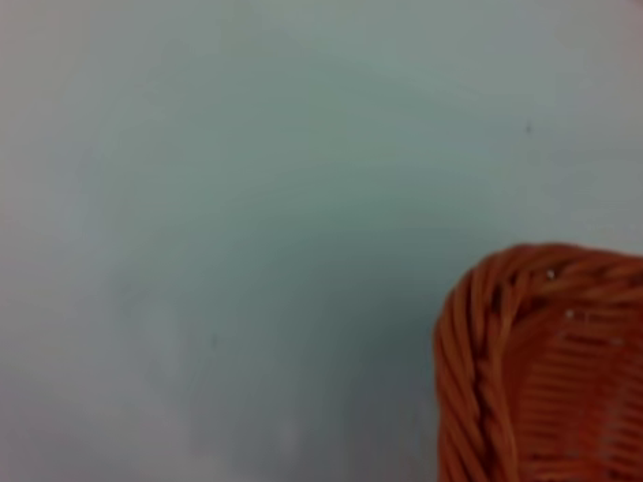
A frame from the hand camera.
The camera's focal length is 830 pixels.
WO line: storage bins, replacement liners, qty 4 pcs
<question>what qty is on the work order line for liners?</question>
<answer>4 pcs</answer>
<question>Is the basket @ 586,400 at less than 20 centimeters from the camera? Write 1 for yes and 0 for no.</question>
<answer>0</answer>
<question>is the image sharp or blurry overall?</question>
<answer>blurry, soft focus</answer>
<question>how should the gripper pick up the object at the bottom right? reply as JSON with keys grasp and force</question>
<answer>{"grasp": "pinch the braided rim from above", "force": "gentle"}</answer>
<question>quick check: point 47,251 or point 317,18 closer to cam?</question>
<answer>point 47,251</answer>
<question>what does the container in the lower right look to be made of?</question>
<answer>woven wicker or plastic strands</answer>
